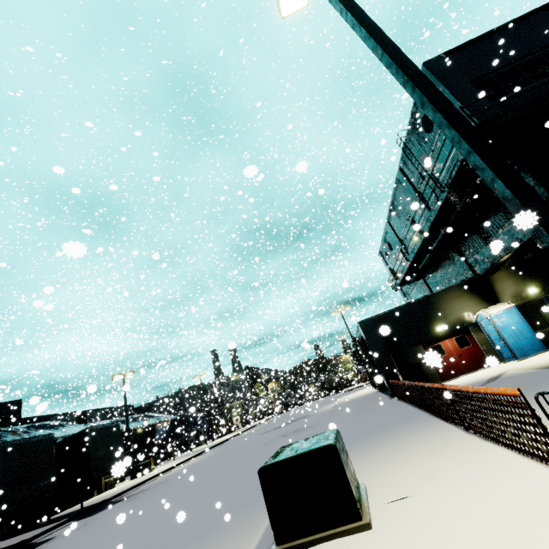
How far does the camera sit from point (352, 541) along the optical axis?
357cm

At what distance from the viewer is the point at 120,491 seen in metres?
20.0

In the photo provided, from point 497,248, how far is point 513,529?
2.89 metres

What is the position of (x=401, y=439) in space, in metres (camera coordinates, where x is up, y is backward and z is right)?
(-4.43, -7.37, 3.40)

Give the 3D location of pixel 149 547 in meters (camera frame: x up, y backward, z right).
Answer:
(-6.97, -7.01, -3.19)

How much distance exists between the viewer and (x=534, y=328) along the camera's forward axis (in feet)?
49.1

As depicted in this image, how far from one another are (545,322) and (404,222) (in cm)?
1365

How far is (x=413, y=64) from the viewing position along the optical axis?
3439 millimetres

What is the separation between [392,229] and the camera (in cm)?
2855

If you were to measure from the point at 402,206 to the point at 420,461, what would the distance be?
23.0m

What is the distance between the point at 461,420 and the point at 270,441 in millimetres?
16487

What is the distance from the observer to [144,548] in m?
7.08

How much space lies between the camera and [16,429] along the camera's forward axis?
2566 centimetres

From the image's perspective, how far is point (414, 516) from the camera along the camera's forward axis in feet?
11.9

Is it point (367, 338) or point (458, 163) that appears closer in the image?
point (458, 163)

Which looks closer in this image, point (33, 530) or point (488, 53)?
point (488, 53)

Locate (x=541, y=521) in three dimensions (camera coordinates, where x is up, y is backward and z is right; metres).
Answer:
(-2.48, -2.75, 2.68)

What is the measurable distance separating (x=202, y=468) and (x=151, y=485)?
14.8 feet

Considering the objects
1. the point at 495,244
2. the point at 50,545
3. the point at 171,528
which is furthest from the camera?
the point at 50,545

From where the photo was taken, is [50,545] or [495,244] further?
[50,545]

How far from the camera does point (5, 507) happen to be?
35.5 feet

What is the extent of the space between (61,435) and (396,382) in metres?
29.0

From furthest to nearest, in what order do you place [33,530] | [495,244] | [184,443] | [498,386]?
[184,443], [33,530], [498,386], [495,244]
